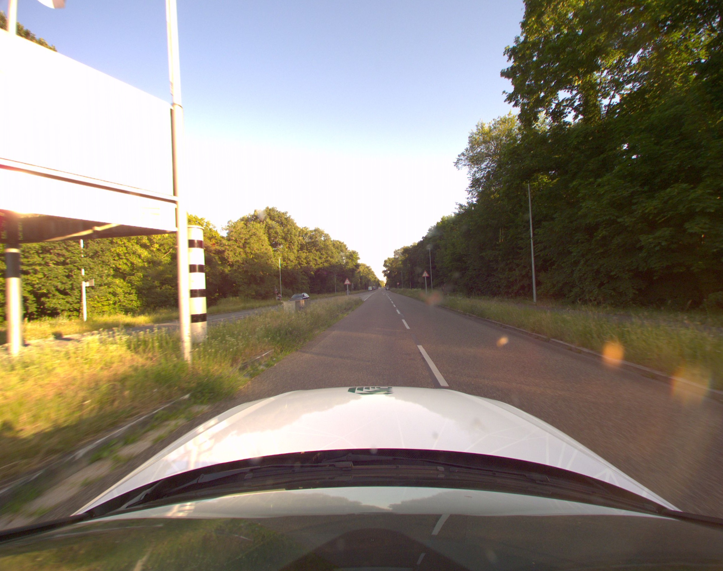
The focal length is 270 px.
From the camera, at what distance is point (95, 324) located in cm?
1715

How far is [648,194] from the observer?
10.5 meters

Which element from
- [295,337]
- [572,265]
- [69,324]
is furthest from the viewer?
[69,324]

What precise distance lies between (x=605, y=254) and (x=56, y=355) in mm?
18334

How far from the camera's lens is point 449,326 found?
10659 mm

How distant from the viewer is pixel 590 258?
13.3m

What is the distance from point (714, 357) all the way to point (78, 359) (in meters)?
10.3

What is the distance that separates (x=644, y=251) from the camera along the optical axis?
1020cm

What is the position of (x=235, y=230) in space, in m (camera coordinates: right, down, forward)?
(-23.03, -9.34, 47.55)

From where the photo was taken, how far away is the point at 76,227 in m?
4.86

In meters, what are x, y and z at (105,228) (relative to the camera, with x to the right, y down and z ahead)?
(-4.64, -0.97, 4.80)

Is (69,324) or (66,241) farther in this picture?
(69,324)

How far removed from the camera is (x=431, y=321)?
1226cm

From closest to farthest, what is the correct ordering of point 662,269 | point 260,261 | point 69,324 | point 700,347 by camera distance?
point 700,347 → point 662,269 → point 69,324 → point 260,261

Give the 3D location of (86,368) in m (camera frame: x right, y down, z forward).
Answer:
(-4.59, 1.36, 4.44)

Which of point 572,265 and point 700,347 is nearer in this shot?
point 700,347

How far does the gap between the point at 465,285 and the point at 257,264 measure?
3584 centimetres

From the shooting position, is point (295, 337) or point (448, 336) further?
point (448, 336)

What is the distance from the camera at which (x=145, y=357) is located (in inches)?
210

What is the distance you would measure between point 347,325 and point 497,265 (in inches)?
663

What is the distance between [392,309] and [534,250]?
32.4ft

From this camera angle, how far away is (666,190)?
8769mm

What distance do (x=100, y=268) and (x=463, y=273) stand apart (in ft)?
114
